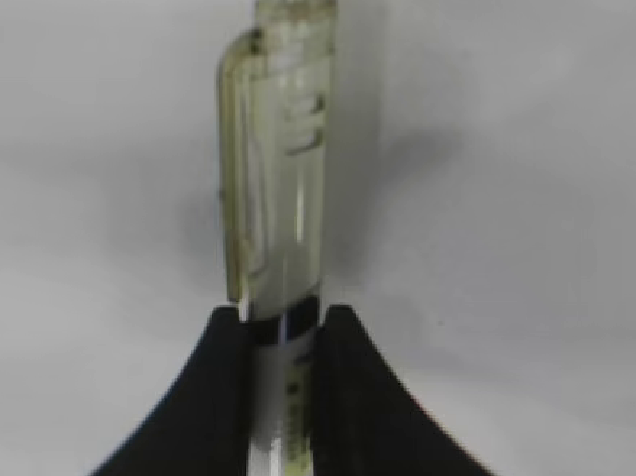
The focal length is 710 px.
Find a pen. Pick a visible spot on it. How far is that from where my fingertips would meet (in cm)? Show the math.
Where the fingertips would meet: at (278, 326), depth ≈ 12.1 cm
Pen: at (286, 206), depth ≈ 9.7 cm
Forward = object depth - fingertip depth = 9.7 - 12.1 = -2.4 cm
Right of the fingertips ≈ 0.1 cm
Down from the fingertips ≈ -2.2 cm
Total distance = √(forward² + right² + down²) = √((-2.4)² + 0.1² + (-2.2)²) = 3.3 cm
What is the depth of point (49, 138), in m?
0.130
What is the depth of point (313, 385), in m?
0.107
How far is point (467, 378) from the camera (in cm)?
13.7
